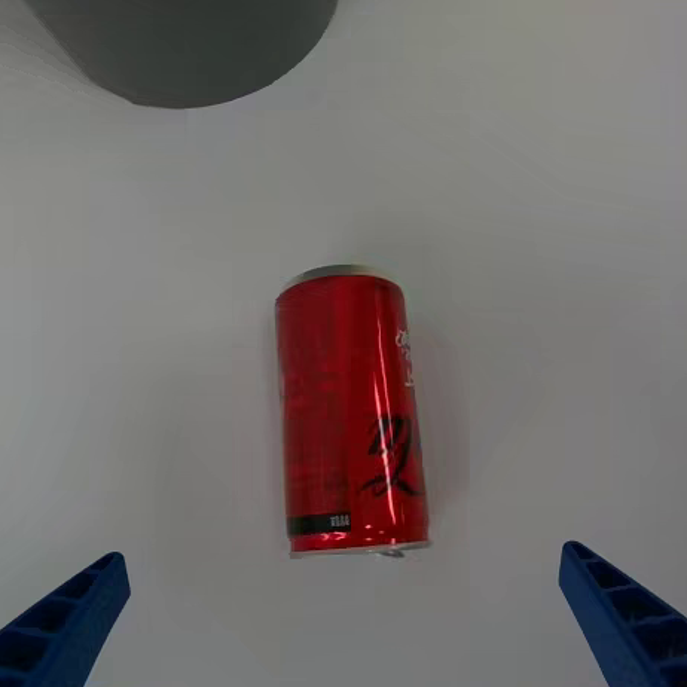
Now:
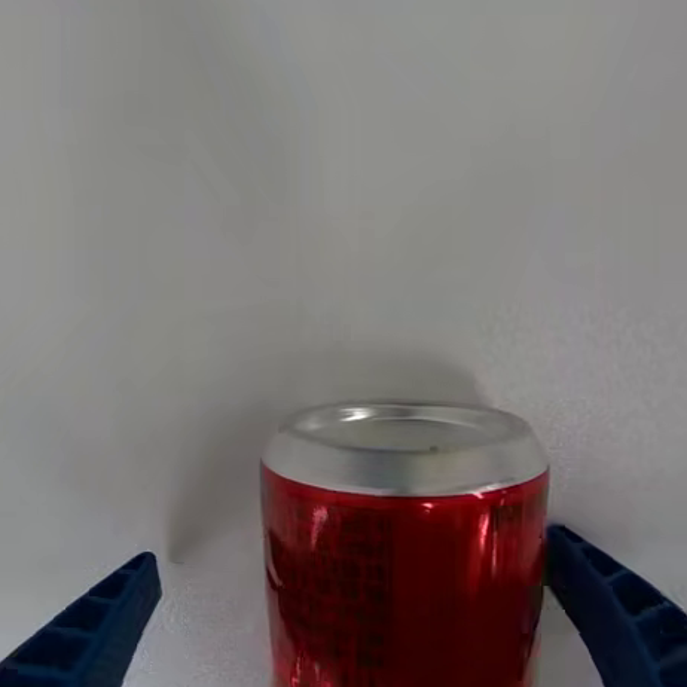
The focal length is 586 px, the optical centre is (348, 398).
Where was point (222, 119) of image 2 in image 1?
[244, 205]
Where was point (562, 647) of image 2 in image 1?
[437, 434]
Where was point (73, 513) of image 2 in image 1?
[162, 393]
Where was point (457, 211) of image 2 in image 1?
[352, 231]
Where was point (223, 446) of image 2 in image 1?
[246, 347]
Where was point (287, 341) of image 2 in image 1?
[277, 293]
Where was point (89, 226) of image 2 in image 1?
[180, 253]
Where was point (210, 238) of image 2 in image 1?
[239, 252]
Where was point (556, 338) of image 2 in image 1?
[405, 278]
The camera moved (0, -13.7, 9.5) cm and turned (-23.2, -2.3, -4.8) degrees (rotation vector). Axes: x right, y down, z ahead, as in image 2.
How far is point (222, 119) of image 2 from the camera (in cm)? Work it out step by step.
Match in image 1: (244, 205)
Lens distortion: small
Corrected for the turn = (244, 205) rotated by (23.2, 2.3, 4.8) degrees = (276, -127)
Shift in y = -127 - 119 = -246 px
Pixels from centre = -127 - 398 = -525 px
Depth = (focal length × move down - pixels from centre × move ahead) / shift = (586 × (-13.7) - (-525) × 9.5) / (-246) = (-8028.2 - (-4987.5)) / (-246) = -3040.7 / (-246) = 12.4 cm
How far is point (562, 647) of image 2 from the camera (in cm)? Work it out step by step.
Match in image 1: (437, 434)
Lens distortion: small
Corrected for the turn = (437, 434) rotated by (23.2, 2.3, 4.8) degrees = (474, 197)
Shift in y = 197 - 647 = -450 px
Pixels from centre = 197 - 398 = -201 px
Depth = (focal length × move down - pixels from centre × move ahead) / shift = (586 × (-13.7) - (-201) × 9.5) / (-450) = (-8028.2 - (-1909.5)) / (-450) = -6118.7 / (-450) = 13.6 cm
